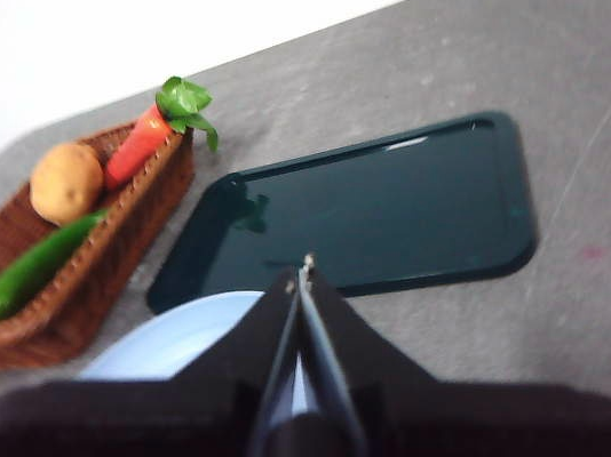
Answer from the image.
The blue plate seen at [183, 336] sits 22.5 cm from the gripper's fingertips.
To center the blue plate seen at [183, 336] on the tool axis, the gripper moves 7.3 cm to the left and 13.6 cm down.
